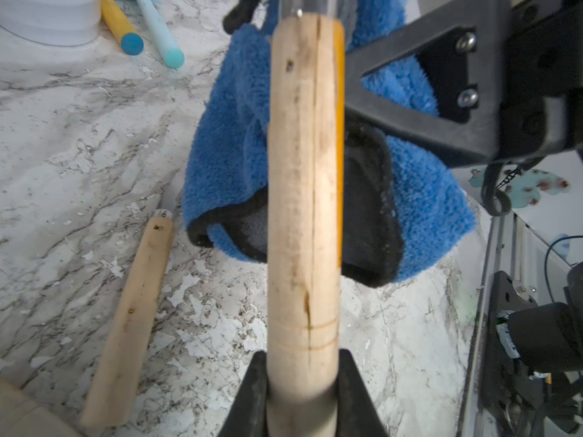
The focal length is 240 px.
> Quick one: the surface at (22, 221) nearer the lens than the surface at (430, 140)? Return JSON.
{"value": false}
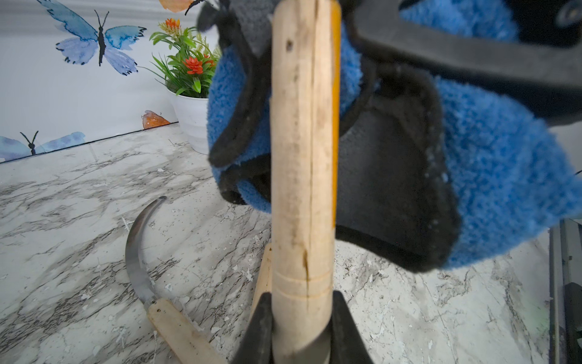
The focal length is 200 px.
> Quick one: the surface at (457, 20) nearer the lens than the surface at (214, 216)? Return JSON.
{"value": true}
